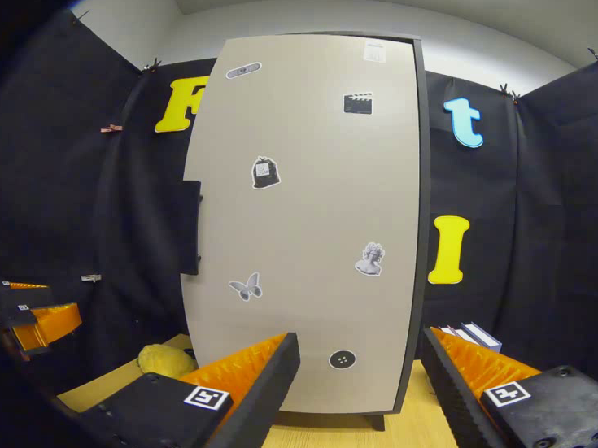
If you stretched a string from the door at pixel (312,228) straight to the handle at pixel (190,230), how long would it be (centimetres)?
16.3 cm.

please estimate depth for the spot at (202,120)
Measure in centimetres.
33.7 cm.

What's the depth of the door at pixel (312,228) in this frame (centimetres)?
32.6 cm.

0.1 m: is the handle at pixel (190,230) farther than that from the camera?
Yes.

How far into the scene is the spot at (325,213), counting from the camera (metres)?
0.324 m.

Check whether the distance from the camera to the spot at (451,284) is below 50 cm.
No.

